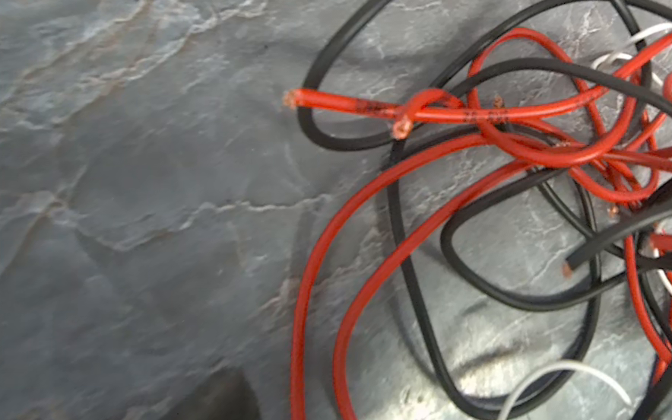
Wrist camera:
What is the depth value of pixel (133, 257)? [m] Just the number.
0.139
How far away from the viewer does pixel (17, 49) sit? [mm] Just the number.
133
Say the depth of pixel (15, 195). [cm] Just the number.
13.5
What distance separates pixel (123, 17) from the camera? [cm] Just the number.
13.6
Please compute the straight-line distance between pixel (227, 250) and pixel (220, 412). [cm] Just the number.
4.7
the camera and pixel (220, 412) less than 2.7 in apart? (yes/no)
No.
